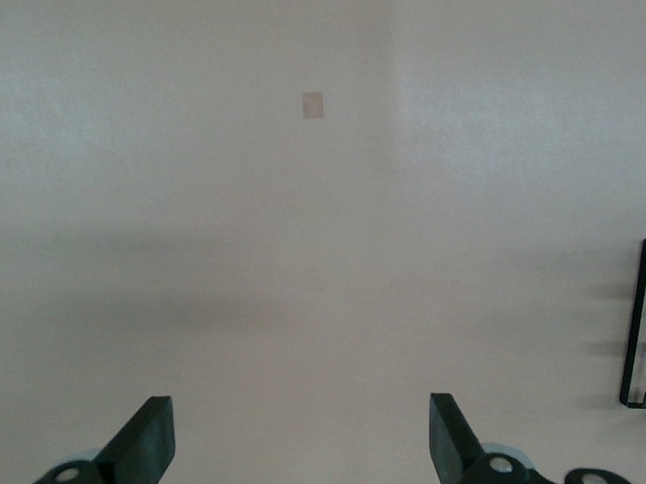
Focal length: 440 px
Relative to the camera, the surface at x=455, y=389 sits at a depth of 56 centimetres.
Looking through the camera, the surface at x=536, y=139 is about 52 centimetres away.
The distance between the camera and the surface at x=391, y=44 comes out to 50 centimetres.
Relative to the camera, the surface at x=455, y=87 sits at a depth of 51 centimetres.
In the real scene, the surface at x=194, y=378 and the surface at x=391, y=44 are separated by 47 centimetres, point to point.
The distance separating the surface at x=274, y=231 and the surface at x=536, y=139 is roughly 34 centimetres.
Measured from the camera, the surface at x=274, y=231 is 53 centimetres away.
